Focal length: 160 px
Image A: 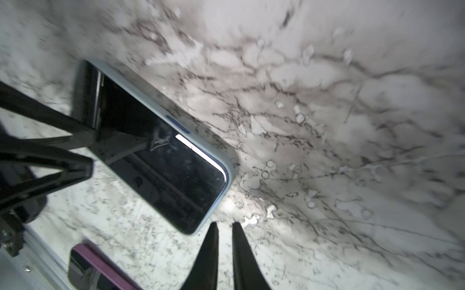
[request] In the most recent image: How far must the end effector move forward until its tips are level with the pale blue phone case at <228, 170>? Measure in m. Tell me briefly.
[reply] 0.026 meters or so.
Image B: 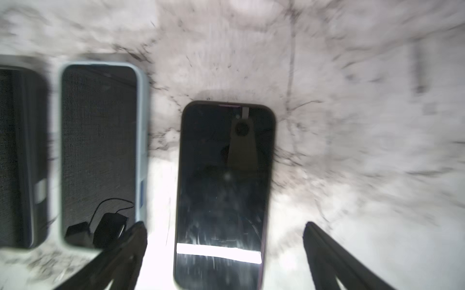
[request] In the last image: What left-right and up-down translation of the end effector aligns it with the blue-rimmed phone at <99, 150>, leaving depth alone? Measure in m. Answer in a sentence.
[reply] You'd go 0.101 meters left and 0.020 meters up.
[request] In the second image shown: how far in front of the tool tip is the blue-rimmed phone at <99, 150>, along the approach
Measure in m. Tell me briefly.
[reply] Around 0.054 meters forward.
